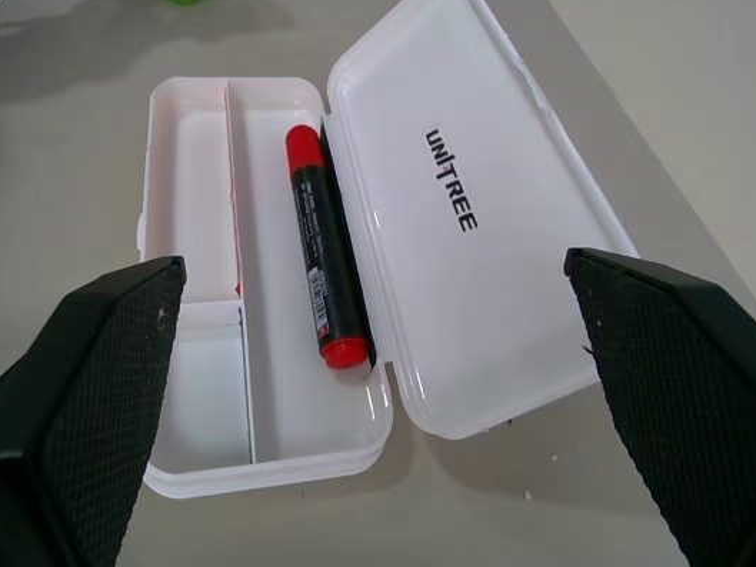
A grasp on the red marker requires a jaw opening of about 2 centimetres.
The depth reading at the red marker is 23 centimetres.
